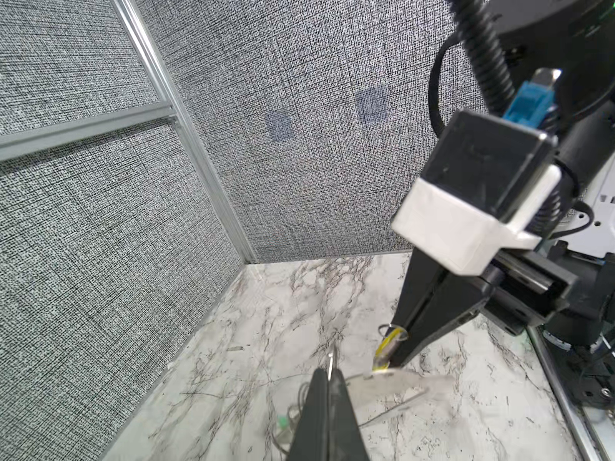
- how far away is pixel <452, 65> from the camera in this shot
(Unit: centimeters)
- 49 cm
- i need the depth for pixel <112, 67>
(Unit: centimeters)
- 60 cm
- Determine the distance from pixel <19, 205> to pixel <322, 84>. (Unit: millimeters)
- 588 mm
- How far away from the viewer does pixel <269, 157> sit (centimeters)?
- 72 cm
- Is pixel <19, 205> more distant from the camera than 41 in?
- no
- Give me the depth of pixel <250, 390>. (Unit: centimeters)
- 48 cm
